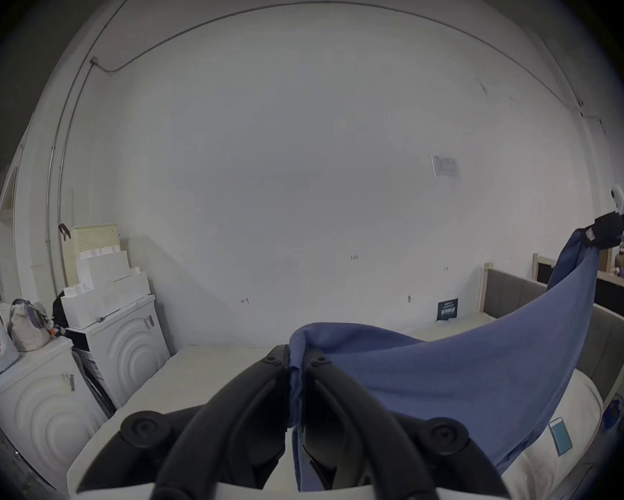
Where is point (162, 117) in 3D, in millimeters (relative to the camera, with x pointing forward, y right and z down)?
(1005, -1026, -960)

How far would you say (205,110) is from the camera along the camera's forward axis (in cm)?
101.3

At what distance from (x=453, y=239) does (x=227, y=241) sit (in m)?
1.373

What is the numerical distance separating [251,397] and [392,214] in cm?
116.8

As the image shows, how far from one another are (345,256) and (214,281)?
773 millimetres

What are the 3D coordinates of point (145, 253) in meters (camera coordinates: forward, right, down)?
(1.106, -1.129, 0.009)

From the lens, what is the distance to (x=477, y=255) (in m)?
1.119

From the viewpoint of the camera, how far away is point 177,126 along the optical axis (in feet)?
3.343

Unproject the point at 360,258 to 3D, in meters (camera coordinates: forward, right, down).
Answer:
(1.115, 0.268, 0.047)

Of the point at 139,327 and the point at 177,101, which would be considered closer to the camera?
the point at 139,327

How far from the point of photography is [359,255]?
1.113 metres

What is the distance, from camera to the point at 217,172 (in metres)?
1.062

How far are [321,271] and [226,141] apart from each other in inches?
36.92

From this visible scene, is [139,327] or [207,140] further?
[207,140]

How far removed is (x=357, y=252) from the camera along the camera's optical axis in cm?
111.1

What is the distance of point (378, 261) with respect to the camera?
1.118m

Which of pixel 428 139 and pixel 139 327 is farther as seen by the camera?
pixel 428 139

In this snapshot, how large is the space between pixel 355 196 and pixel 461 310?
1063 mm

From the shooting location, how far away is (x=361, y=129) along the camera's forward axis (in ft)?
3.430

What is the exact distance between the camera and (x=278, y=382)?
7.4 cm

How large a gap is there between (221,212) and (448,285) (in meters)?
1.457
